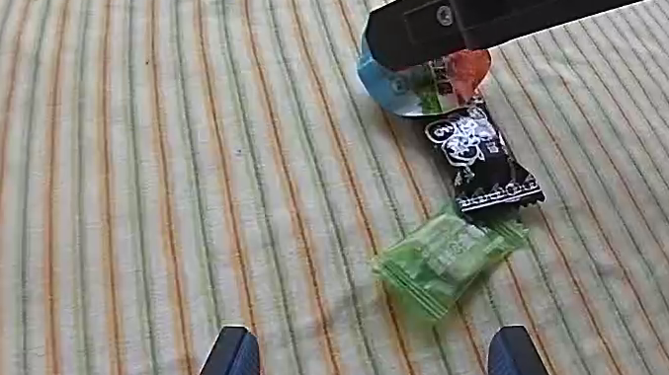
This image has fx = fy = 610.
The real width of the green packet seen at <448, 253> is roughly 2.3 centimetres.
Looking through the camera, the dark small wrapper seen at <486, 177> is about 18.3 centimetres away.
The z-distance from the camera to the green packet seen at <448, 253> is 16.8 centimetres.
